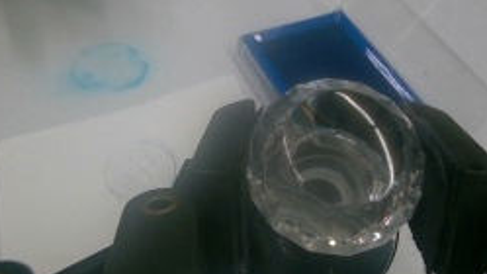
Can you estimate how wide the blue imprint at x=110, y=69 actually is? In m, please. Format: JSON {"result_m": 0.046}
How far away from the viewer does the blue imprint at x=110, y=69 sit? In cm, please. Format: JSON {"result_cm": 28.0}
